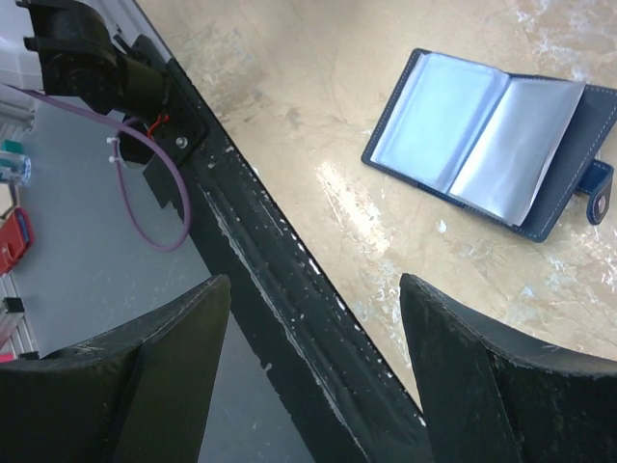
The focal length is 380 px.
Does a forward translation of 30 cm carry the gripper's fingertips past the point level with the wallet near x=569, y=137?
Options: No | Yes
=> Yes
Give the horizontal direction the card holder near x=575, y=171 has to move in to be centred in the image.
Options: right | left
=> left
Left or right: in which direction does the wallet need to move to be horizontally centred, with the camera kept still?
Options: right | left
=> left
